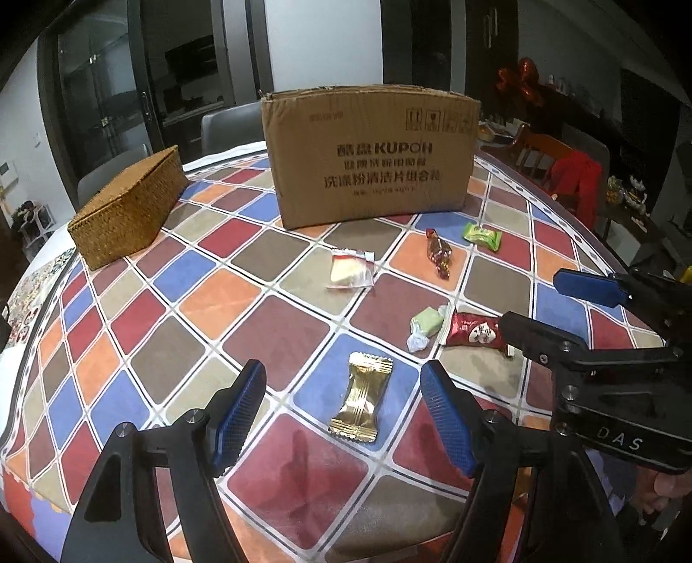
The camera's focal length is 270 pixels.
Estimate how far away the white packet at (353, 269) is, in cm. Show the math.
Actual size ≈ 3.9 cm
Endpoints: (331, 267), (374, 272)
Size in the image = √((374 - 331)² + (272 - 267)²) = 43 px
Distance = focal length × actual size / size in the image = 270 × 3.9 / 43 = 24.5 cm
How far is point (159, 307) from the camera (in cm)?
23.1
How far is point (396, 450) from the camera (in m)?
0.14
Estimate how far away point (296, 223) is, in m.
0.29
